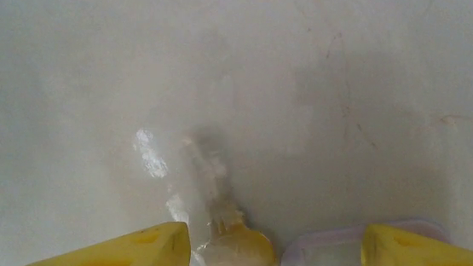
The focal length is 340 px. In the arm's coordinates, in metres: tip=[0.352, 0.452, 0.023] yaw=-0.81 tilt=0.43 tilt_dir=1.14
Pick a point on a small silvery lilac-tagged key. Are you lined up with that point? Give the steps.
Small silvery lilac-tagged key: pixel (224, 242)
Where the gripper would land: (278, 230)
Gap right in the picture ≈ -0.016 m
Gap up in the picture ≈ -0.002 m
Picture right, in the arm's axes = (cos(yaw), sin(yaw)) = (cos(-0.81), sin(-0.81)) = (0.689, -0.724)
Picture up, in the arm's axes = (-sin(yaw), cos(yaw)) = (0.724, 0.689)
Move = gap right × picture right + gap up × picture up = -0.016 × (0.689, -0.724) + (-0.002) × (0.724, 0.689) = (-0.012, 0.010) m
New position = tip + move = (0.352, 0.452) + (-0.012, 0.010) = (0.340, 0.462) m
Length of the move = √((-0.012)² + 0.010²) = 0.016 m
Lined up (within 0.02 m)? 0.016 < 0.02, so yes
